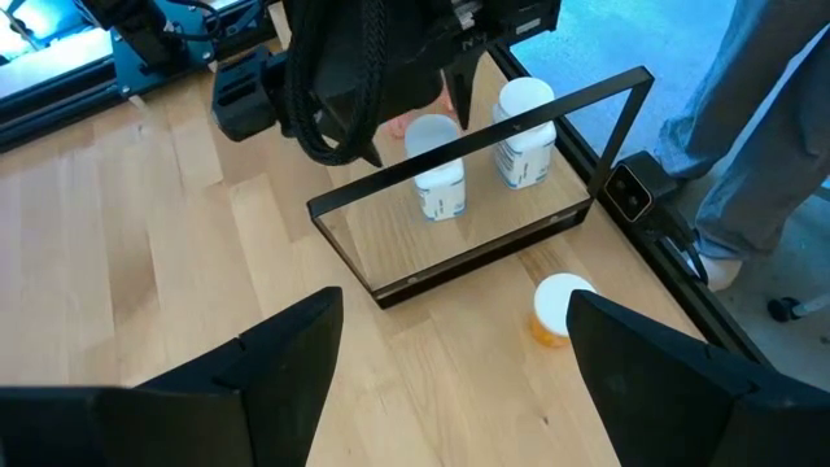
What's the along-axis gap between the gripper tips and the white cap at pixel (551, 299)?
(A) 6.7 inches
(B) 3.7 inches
A

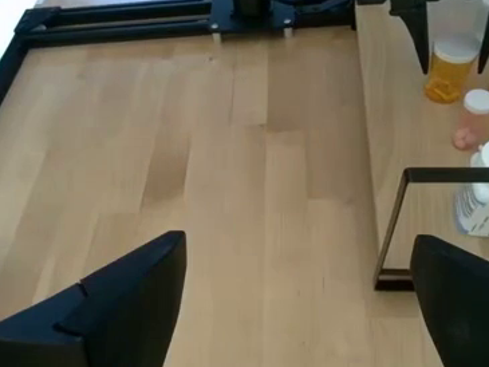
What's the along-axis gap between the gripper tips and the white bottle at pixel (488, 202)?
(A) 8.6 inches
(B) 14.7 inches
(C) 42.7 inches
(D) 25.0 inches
A

